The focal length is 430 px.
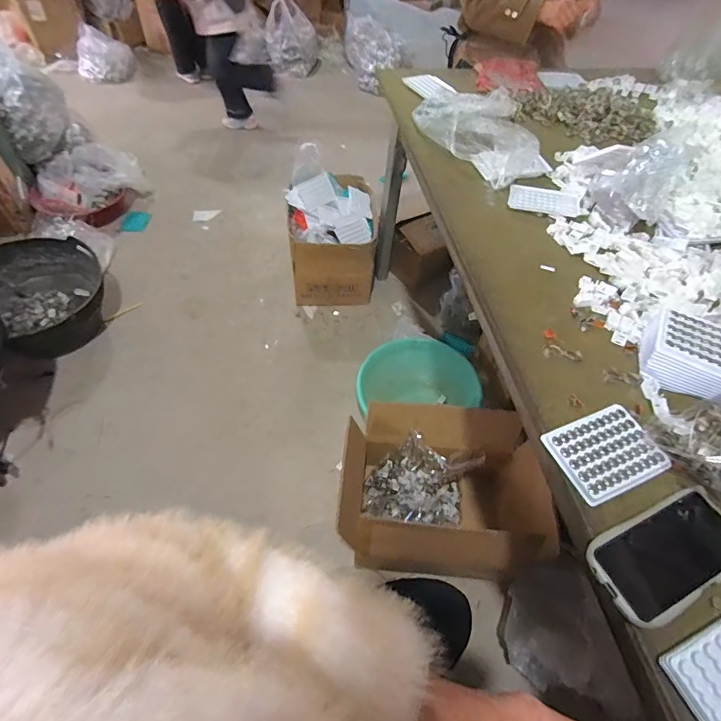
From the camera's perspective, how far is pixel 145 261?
1685 mm

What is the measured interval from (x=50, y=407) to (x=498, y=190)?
53.12 inches

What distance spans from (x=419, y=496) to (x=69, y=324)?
1.14m

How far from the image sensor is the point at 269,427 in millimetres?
1299

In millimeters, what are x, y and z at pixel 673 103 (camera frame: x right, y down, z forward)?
(832, -682, 1136)

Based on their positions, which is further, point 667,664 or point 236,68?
point 236,68

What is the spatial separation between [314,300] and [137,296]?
0.65 meters

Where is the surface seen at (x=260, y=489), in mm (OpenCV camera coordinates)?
(-281, 364, 1209)

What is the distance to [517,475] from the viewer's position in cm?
105.7

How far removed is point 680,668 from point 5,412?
151.8cm

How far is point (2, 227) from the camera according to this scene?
165.5 cm

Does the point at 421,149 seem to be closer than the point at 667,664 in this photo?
No

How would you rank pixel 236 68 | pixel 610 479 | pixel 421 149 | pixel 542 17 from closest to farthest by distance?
1. pixel 610 479
2. pixel 421 149
3. pixel 542 17
4. pixel 236 68

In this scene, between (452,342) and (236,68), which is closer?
(452,342)

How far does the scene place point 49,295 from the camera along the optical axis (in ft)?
4.75

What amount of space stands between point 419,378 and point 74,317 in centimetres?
108.4

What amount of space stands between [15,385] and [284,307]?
841mm

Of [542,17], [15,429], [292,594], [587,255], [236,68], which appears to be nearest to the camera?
[292,594]

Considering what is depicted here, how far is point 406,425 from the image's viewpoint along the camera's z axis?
1062 mm

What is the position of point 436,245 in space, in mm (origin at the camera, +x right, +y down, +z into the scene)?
(281, -429, 1591)

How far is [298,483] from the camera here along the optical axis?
1.20m

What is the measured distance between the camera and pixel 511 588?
95.5 centimetres

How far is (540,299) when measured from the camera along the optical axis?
674mm
